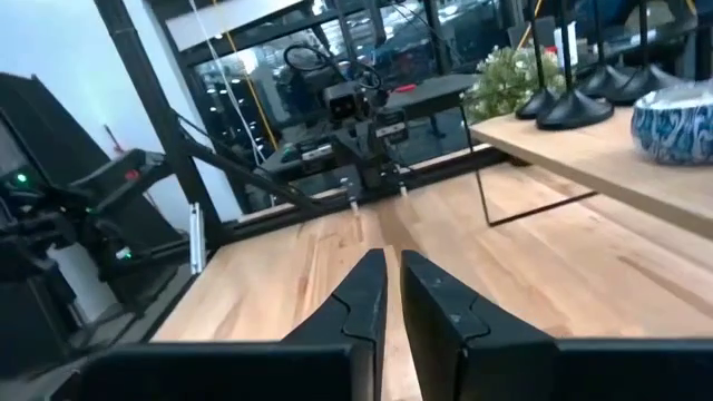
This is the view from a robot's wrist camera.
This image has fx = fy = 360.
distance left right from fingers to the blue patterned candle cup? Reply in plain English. The lateral offset of the blue patterned candle cup from the gripper fingertips is 16.2 cm right.
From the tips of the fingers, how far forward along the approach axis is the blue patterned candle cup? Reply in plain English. Along the gripper's pointing direction, the blue patterned candle cup lies ahead of the fingertips by 10.7 cm.
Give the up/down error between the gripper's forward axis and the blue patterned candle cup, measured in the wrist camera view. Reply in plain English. In the gripper's frame, the blue patterned candle cup sits relative to its pointing line, up or down, at 2.8 cm up.
